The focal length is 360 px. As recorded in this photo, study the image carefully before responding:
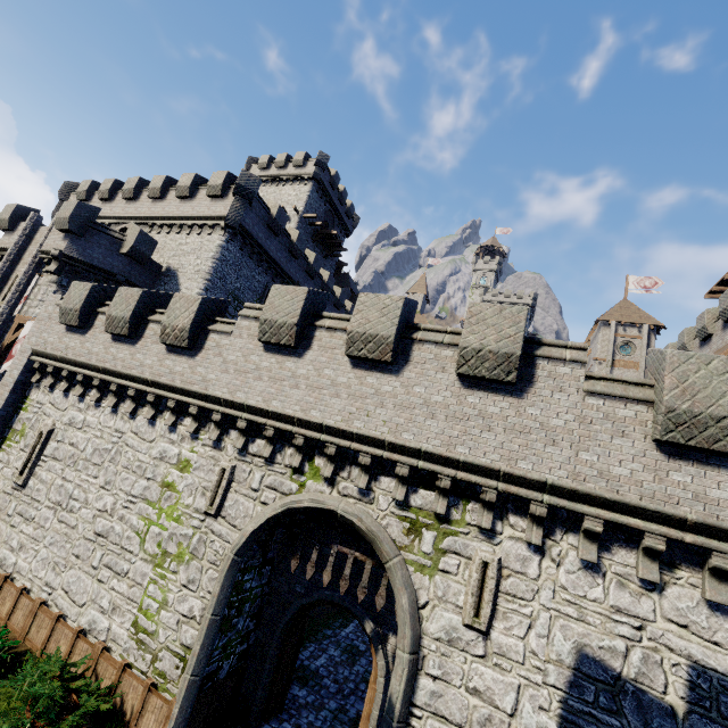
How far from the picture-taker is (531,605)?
738cm

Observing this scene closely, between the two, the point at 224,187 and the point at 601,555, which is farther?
the point at 224,187

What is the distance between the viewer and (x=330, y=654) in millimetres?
14578

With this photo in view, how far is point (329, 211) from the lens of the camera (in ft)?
148

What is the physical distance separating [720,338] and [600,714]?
1026 inches

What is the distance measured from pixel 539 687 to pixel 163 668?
29.7 ft

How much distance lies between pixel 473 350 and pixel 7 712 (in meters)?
13.4

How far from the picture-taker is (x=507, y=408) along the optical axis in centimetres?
831

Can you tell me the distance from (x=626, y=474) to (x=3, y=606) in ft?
59.4

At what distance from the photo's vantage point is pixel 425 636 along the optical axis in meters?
7.79

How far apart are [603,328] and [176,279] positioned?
48.6 m

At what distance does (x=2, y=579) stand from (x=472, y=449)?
15.6 meters

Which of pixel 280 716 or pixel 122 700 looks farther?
pixel 280 716

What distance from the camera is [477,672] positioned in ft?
24.0

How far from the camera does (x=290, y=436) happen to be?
10.5 metres

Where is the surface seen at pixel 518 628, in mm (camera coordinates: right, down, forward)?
(3101, 5322, 7324)

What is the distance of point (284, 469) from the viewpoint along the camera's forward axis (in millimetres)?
10172

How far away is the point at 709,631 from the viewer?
6461 millimetres

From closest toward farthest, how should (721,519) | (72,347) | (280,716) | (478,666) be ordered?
(721,519) < (478,666) < (280,716) < (72,347)

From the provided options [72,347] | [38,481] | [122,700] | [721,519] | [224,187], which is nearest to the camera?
[721,519]

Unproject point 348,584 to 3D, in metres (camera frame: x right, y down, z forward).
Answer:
(-0.39, 5.56, 9.20)

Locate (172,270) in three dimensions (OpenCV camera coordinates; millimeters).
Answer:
(-12884, -6308, 24469)

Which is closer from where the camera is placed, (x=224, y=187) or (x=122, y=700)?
(x=122, y=700)
